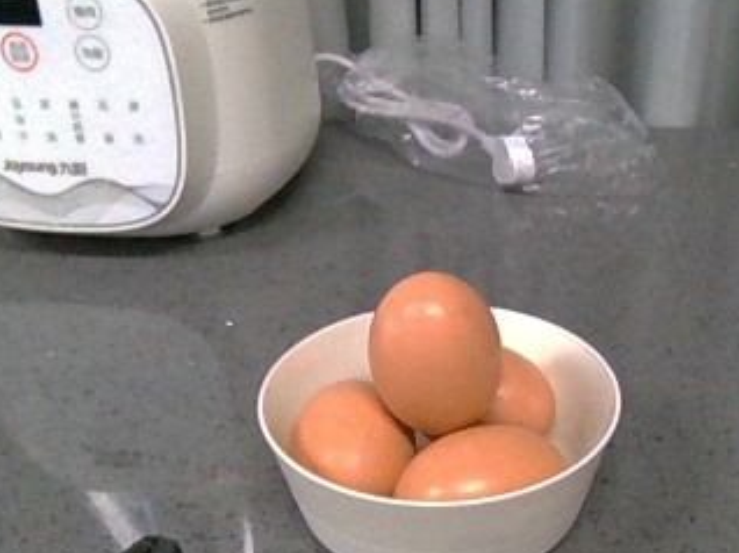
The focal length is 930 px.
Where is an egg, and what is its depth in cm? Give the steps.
Location: (433, 331)
Edges: (434, 273), (434, 435)
Apparent span = 435 - 273 = 162 px
Real span ≈ 5.2 cm
Depth = focal length * real span / apparent span = 930 * 5.2 / 162 = 29.9 cm
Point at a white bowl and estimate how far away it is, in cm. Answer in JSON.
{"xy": [391, 540], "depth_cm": 27.7}
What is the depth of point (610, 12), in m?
0.70
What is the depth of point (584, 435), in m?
0.32
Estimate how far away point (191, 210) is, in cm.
49.0
